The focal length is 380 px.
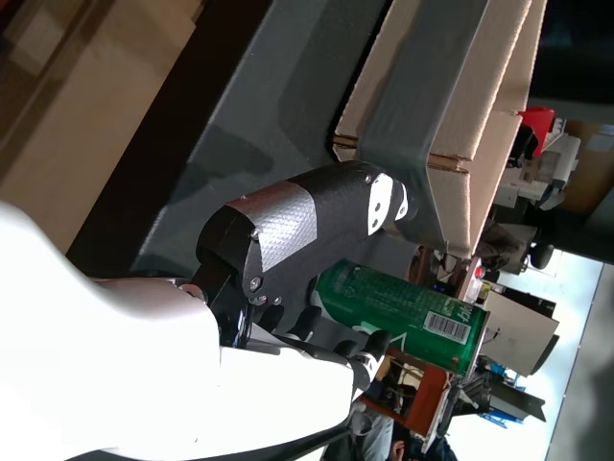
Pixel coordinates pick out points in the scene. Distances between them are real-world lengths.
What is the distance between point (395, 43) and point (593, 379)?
5.560 metres

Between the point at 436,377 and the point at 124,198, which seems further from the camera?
the point at 436,377

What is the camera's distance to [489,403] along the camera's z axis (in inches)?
72.98

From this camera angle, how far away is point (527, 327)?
5.909 ft

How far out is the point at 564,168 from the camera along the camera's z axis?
3.600 m

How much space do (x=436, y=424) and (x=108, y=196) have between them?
60.00 inches

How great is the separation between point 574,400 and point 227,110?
5595 millimetres

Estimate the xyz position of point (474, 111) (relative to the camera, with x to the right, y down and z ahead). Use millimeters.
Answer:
(95, -70, 217)

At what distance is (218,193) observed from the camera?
0.182m

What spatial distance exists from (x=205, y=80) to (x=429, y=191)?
0.523 feet

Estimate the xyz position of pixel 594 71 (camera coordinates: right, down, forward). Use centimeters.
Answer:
(198.2, -112.4, 260.7)

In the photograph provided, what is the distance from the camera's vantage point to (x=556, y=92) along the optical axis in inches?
109.15

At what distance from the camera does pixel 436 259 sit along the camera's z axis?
8.328ft

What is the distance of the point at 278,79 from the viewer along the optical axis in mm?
194

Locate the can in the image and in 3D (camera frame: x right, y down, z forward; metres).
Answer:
(403,312), at (0.066, 0.056, 0.266)

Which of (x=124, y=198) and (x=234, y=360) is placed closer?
(x=234, y=360)

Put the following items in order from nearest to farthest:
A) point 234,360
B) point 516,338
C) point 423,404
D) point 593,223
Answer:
point 234,360, point 423,404, point 516,338, point 593,223

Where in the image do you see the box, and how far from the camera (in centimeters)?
[451, 106], 22.3 centimeters

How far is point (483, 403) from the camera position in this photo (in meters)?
1.800
